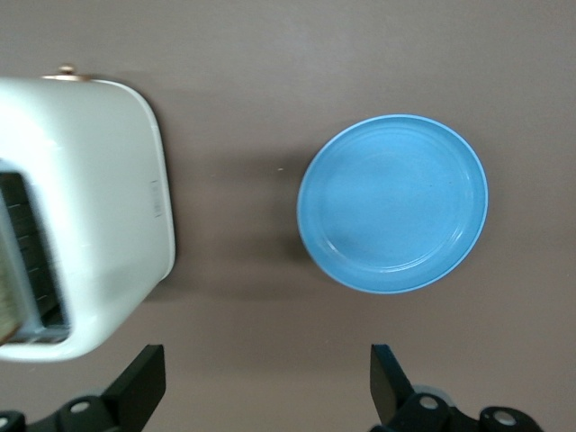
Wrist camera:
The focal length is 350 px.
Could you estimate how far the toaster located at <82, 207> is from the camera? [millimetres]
252 mm

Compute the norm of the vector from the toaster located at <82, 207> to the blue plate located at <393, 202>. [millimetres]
299 mm

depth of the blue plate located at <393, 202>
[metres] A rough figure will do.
0.39 m

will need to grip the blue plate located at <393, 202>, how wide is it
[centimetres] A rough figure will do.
20 cm

